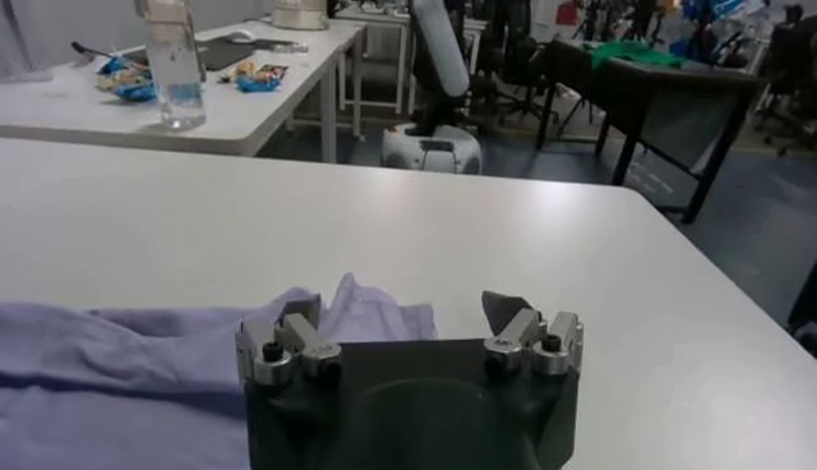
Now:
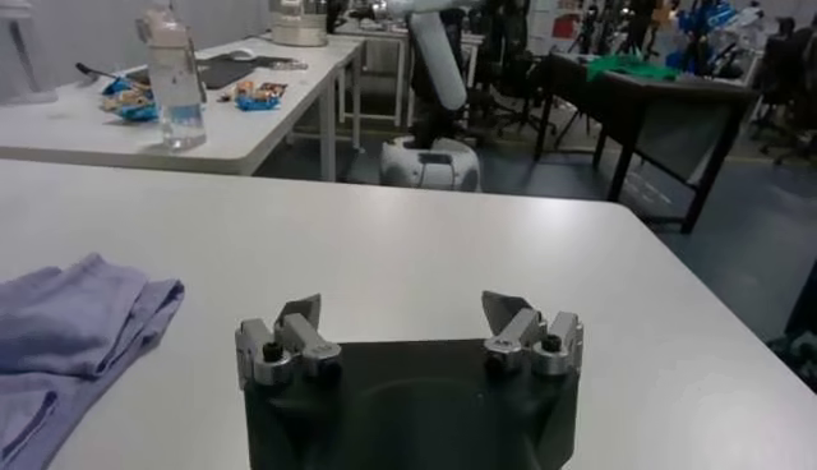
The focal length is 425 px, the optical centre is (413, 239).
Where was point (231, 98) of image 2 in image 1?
[231, 80]
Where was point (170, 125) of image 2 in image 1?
[169, 105]
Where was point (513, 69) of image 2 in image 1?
[516, 57]
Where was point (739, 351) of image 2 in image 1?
[759, 337]
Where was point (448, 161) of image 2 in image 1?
[450, 149]
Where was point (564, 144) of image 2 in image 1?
[567, 133]
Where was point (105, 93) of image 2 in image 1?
[101, 73]
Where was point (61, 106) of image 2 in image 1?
[57, 85]
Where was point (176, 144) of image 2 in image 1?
[175, 125]
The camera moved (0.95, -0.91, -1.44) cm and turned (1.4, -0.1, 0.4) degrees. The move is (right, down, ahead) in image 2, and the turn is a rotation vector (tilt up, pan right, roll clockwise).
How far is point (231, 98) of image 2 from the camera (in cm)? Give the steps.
In image 1: (231, 80)
Lens distortion: small
Without the rotation = (231, 80) rotated by (-1.4, 0.1, -0.4) degrees = (232, 93)
Parallax in y = 93 - 98 = -5 px, too small to triangulate
Depth ≈ 103.0 cm
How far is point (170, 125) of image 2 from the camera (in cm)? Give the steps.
In image 1: (169, 105)
Lens distortion: small
Without the rotation = (169, 105) rotated by (-1.4, 0.1, -0.4) degrees = (171, 118)
Parallax in y = 118 - 125 = -7 px, too small to triangulate
Depth ≈ 69.6 cm
